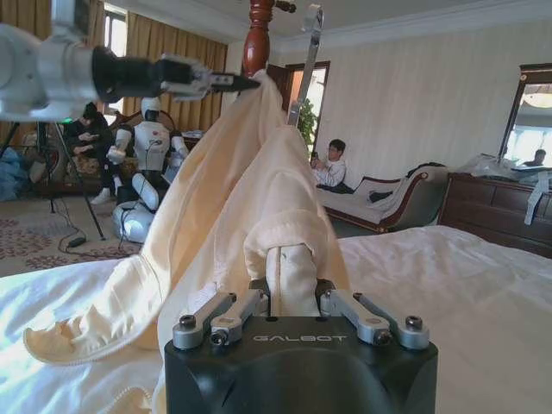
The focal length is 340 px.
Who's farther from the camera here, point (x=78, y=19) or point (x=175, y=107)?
Probably point (x=175, y=107).

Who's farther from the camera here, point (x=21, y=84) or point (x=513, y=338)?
Probably point (x=513, y=338).

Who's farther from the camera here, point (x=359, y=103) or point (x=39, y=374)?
Probably point (x=359, y=103).

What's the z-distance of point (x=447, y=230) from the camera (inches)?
Looks like 62.8 inches.

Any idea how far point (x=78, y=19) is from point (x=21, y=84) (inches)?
Around 3.9 inches, point to point.

